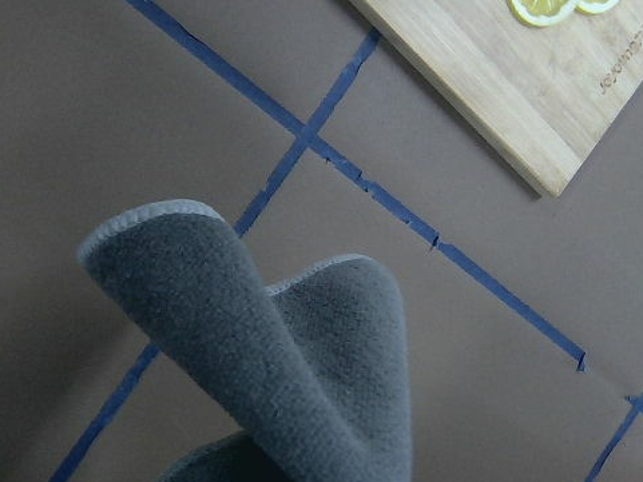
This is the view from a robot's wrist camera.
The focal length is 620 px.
The estimated depth of pixel (330,235) from the camera is seventeen inches.
The estimated depth of pixel (580,317) from the camera is twenty inches.
The estimated depth of pixel (43,187) from the camera is fifteen inches.
The estimated depth of pixel (24,95) from the camera is fourteen inches.
The estimated depth of pixel (492,224) from the camera is nineteen inches.
The estimated depth of pixel (399,241) from the camera is eighteen inches.
